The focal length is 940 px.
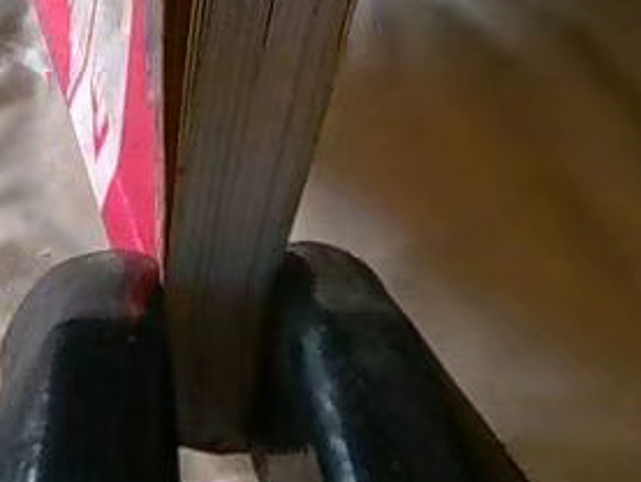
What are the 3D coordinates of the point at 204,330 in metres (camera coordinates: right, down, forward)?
(-0.011, 0.008, 0.086)

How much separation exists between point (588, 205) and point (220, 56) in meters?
0.15

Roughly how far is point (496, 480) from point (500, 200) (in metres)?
0.16

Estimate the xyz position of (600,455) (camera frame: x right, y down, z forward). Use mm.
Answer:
(58, 45, 207)

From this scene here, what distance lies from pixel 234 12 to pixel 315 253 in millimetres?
26

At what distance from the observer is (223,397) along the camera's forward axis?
0.09 metres

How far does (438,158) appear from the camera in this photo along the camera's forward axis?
0.23 m

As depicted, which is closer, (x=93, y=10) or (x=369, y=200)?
(x=93, y=10)

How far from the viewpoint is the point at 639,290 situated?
205 mm

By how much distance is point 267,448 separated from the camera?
0.09 meters

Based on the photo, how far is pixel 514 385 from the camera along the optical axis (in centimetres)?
21.0

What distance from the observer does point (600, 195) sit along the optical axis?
211 millimetres

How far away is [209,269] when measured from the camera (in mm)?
83

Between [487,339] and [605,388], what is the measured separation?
0.085 ft

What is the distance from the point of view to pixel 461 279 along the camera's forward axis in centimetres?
21.8

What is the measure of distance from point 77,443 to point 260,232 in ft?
0.09

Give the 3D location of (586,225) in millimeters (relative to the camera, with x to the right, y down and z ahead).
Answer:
(57, -4, 211)

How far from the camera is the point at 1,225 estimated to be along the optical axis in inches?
12.12
